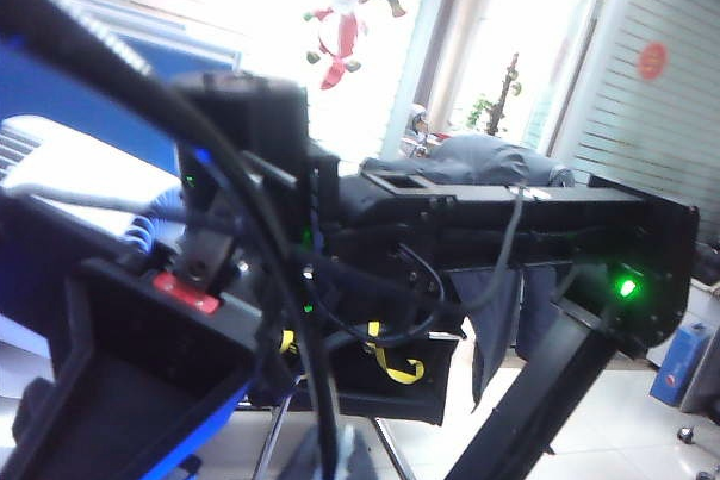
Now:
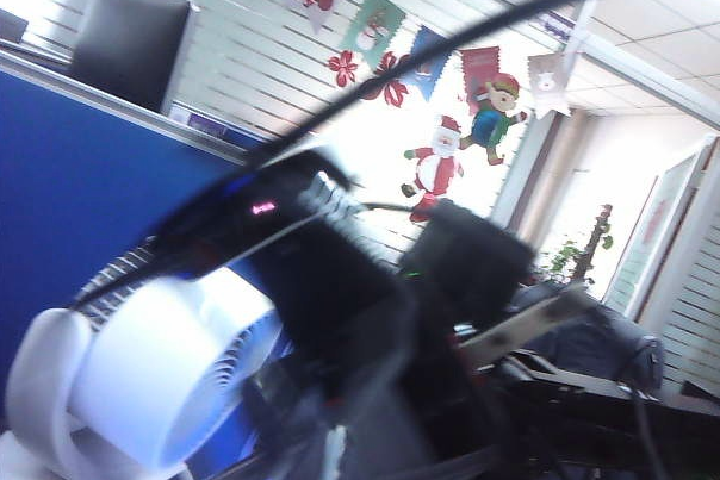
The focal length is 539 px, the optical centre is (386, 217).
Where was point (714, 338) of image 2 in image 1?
[619, 164]
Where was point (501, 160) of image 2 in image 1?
[405, 11]
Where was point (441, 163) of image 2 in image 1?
[343, 22]
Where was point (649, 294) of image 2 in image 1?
[558, 132]
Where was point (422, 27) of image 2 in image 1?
out of view
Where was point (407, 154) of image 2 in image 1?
[305, 16]
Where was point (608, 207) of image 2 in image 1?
[516, 55]
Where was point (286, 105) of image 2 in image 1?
out of view
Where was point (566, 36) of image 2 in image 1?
out of view
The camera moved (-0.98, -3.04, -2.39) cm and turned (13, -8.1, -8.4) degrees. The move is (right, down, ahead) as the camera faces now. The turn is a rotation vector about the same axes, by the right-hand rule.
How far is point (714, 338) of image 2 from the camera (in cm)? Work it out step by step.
In image 1: (619, 164)
Lens distortion: small
Without the rotation = (619, 164) rotated by (-13, 8.1, 8.4) degrees = (716, 331)
Disparity in y = 331 - 338 = -7 px, too small to triangulate
Estimated depth ~ 219.9 cm
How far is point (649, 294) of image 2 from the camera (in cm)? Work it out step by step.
In image 1: (558, 132)
Lens distortion: small
Without the rotation = (558, 132) rotated by (-13, 8.1, 8.4) degrees = (648, 287)
Disparity in y = 287 - 294 = -7 px, too small to triangulate
Estimated depth ~ 221.9 cm
